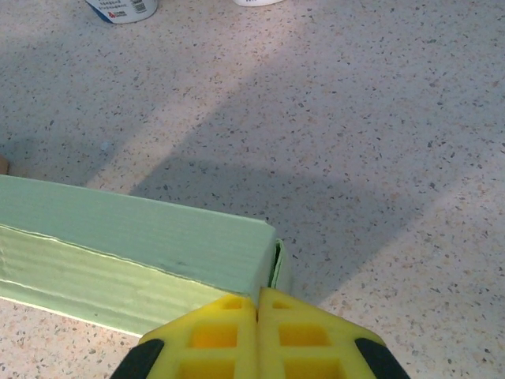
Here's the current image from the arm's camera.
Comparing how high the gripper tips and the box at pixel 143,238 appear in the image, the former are lower.
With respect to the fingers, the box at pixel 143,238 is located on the left.
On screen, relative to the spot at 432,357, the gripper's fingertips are higher.
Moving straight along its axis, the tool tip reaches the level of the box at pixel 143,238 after 0.5 in.
